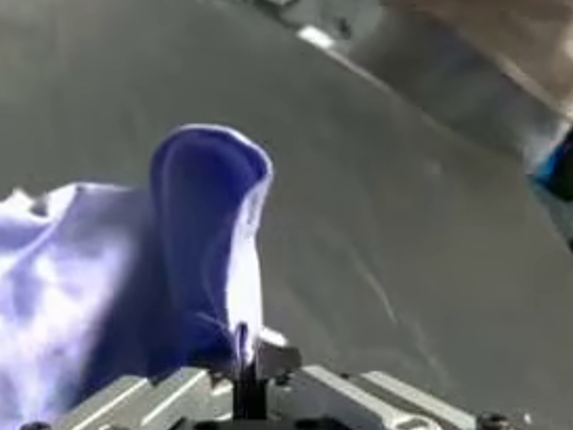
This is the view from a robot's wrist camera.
point column 320, row 22 camera distance ... 3324 millimeters.
point column 143, row 24 depth from viewpoint ... 501 millimeters.
point column 7, row 366 vs point column 385, row 185 farther ... Point column 385, row 185.
larger camera distance point column 418, row 366 or point column 483, row 143 ... Point column 483, row 143.
3D dist point column 557, row 114 to point column 483, row 143 ... 102 millimeters.
point column 557, row 114 z distance from camera ... 946 millimeters.
